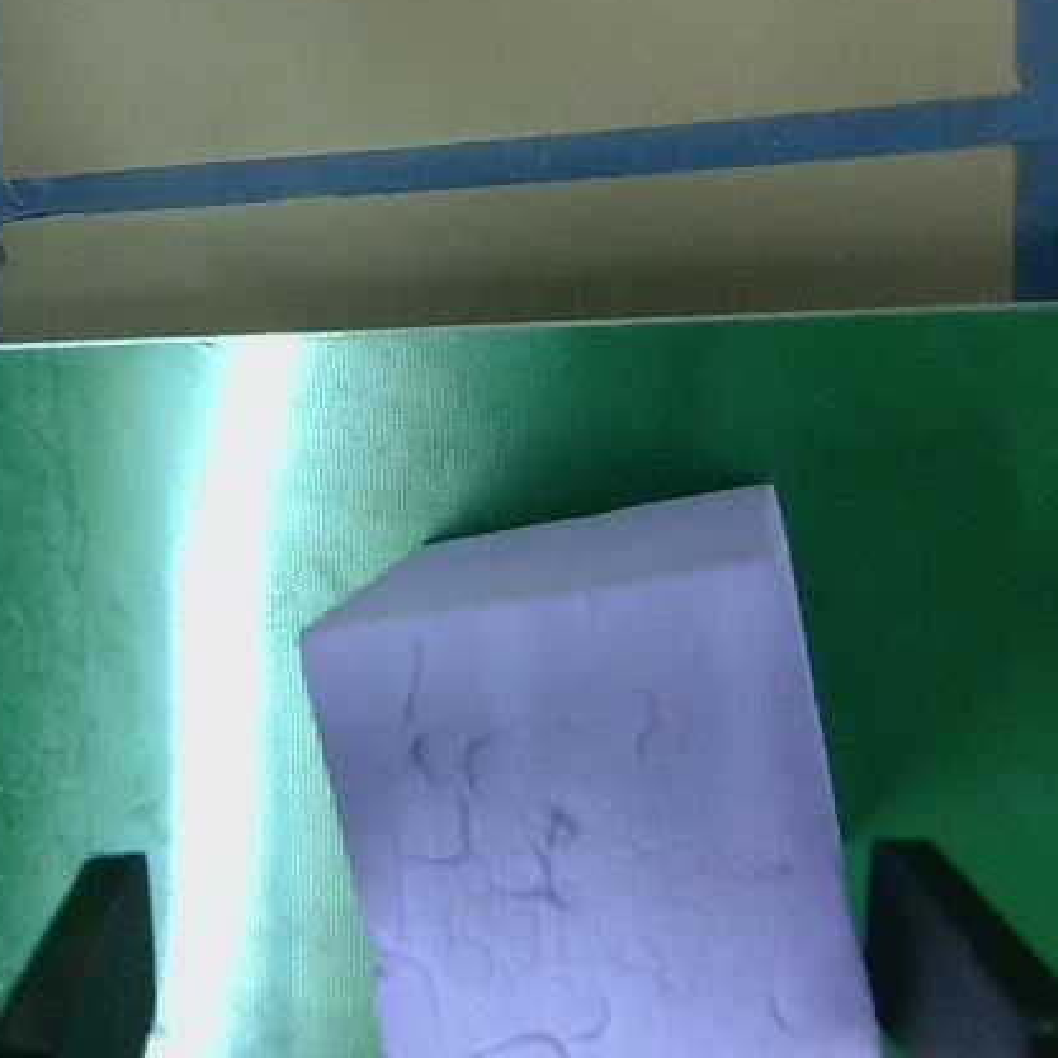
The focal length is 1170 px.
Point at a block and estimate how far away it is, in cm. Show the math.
Pixel: (587, 777)
Endpoints: (349, 857), (828, 768)
Apparent size = sqrt((828 - 349)^2 + (857 - 768)^2) = 487 px
True size ≈ 5.9 cm
Distance = focal length * true size / apparent size = 1170 * 5.9 / 487 = 14.2 cm
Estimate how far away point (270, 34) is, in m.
0.275
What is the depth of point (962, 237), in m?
0.238
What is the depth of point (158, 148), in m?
0.284
